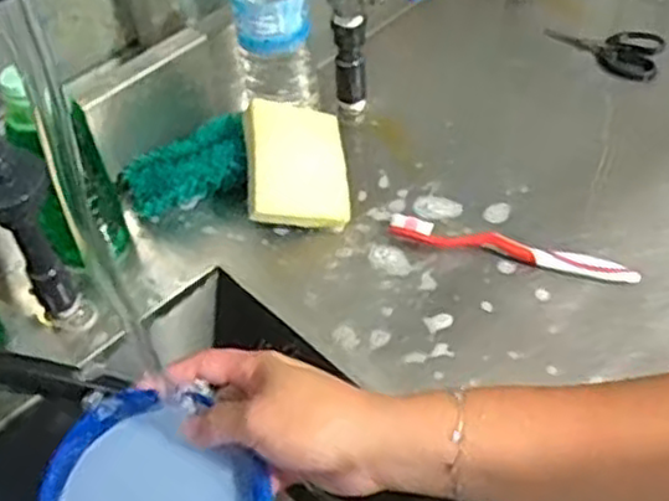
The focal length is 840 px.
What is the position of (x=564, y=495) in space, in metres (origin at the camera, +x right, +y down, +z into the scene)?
(0.105, 0.112, 0.387)

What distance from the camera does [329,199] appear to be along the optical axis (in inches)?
26.04

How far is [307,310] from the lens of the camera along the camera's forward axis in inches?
24.72

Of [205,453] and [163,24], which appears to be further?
[163,24]

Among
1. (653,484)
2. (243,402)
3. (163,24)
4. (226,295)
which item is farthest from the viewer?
(163,24)

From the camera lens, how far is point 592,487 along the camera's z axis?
1.251 ft

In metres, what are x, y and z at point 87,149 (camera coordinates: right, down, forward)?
(-0.176, -0.072, 0.599)

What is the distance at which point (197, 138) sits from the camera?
0.70 metres

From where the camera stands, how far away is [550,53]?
2.679ft

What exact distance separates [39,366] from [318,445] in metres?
0.26

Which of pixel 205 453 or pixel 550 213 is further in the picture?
pixel 550 213

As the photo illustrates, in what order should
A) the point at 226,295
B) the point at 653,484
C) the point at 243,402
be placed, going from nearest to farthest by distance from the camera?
the point at 653,484 → the point at 243,402 → the point at 226,295

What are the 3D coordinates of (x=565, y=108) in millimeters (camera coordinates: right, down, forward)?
(219, -135, 803)

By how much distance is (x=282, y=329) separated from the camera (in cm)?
62.0

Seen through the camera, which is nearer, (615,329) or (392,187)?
(615,329)

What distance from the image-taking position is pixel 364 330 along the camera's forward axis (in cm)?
60.9

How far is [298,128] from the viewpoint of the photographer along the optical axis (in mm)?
673

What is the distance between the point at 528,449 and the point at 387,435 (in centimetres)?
6.5

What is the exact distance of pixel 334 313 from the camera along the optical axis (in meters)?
0.62

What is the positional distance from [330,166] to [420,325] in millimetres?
151

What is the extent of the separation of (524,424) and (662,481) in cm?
6.2

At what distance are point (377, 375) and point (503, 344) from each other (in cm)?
9.1

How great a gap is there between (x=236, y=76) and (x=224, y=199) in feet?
0.37
